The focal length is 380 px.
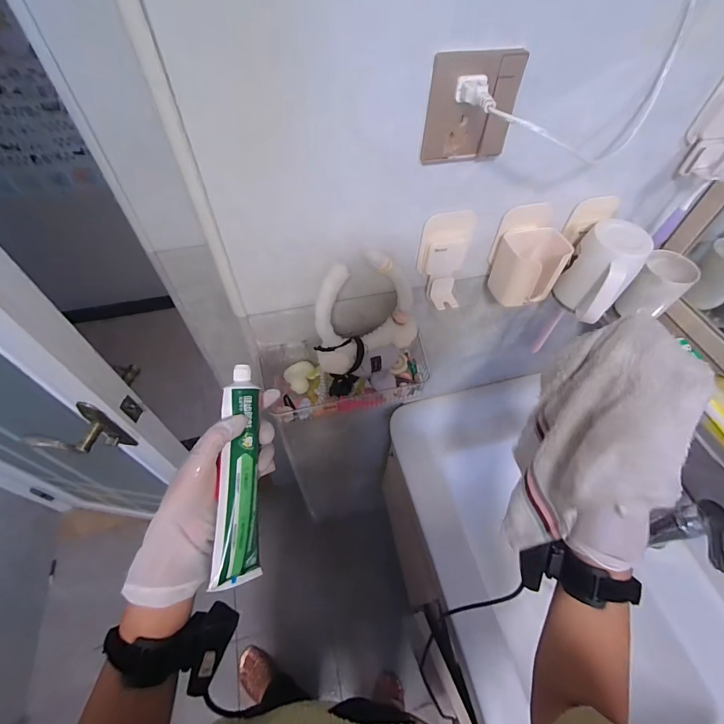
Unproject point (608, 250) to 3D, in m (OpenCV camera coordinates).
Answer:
(0.302, -0.137, 0.452)

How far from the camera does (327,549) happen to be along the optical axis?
5.227ft

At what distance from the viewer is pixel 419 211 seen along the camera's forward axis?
427mm

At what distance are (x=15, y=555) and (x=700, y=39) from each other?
1932mm

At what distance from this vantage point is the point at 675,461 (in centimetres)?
28.5

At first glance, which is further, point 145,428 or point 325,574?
point 325,574

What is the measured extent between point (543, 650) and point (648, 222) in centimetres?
55.9

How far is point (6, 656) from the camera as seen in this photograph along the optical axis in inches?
45.21

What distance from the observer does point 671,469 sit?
285 millimetres

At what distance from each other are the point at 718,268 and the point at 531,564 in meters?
0.52

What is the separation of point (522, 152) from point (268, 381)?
0.44m

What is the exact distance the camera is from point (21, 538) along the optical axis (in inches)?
50.20

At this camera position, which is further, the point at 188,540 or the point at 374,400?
the point at 374,400

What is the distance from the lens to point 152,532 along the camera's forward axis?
34.5cm

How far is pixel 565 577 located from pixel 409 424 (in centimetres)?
41.8

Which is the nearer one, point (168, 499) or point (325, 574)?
point (168, 499)

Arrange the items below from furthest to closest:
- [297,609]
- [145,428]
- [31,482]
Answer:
[297,609], [31,482], [145,428]

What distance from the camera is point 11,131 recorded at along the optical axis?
140.0cm

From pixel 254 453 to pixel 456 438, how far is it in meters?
0.49

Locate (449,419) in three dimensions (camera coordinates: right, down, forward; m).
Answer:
(0.183, 0.118, 0.783)

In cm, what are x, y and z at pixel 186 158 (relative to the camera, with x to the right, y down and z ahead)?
(-15.4, -18.0, 32.5)

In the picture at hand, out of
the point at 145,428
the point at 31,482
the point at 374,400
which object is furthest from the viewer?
the point at 31,482

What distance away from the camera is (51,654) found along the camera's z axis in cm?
126.5
